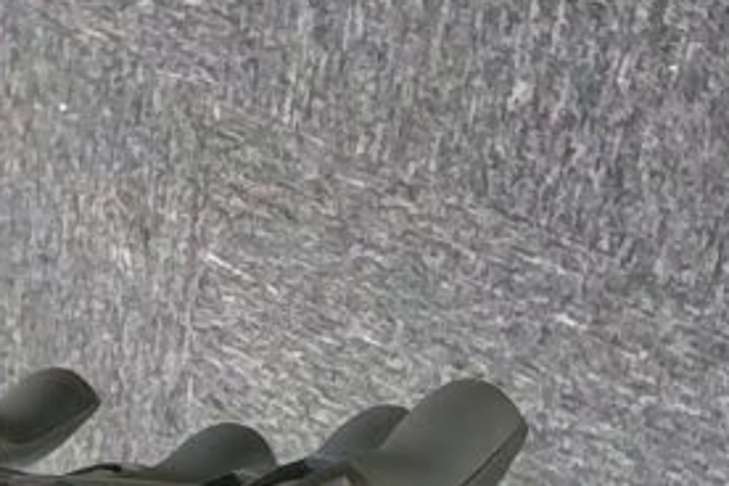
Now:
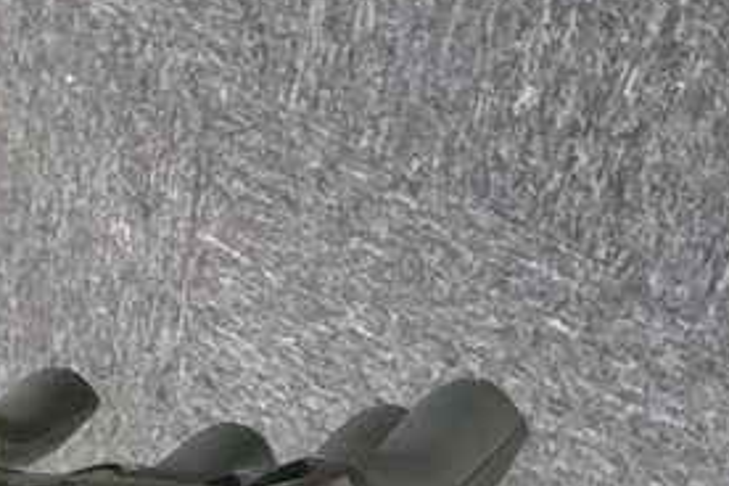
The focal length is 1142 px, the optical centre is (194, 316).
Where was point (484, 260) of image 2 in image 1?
[487, 259]
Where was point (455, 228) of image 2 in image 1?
[456, 229]
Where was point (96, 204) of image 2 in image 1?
[95, 231]
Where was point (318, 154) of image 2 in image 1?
[314, 165]
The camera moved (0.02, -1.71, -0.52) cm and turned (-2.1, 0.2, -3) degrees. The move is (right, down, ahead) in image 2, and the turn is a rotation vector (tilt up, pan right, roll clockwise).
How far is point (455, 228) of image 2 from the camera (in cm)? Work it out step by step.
Same point in image 1: (456, 229)
Lens distortion: small
With the camera's turn undone = (456, 229) rotated by (2.1, -0.2, 3) degrees = (458, 201)
Disparity in y = 201 − 228 = -27 px
Pixels from centre = 201 − 316 = -115 px
Depth = (focal length × move down − pixels from centre × move ahead) ÷ disparity = (1142 × (-1.71) − (-115) × (-0.52)) ÷ (-27) = (-1952.82 − 59.8) ÷ (-27) = -2012.62 ÷ (-27) = 74.5 cm
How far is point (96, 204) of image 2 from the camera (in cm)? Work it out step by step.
Same point in image 1: (95, 231)
Lens distortion: small
With the camera's turn undone = (95, 231) rotated by (2.1, -0.2, 3) degrees = (96, 184)
Disparity in y = 184 − 204 = -20 px
Pixels from centre = 184 − 316 = -132 px
Depth = (focal length × move down − pixels from centre × move ahead) ÷ disparity = (1142 × (-1.71) − (-132) × (-0.52)) ÷ (-20) = (-1952.82 − 68.64) ÷ (-20) = -2021.46 ÷ (-20) = 101.1 cm
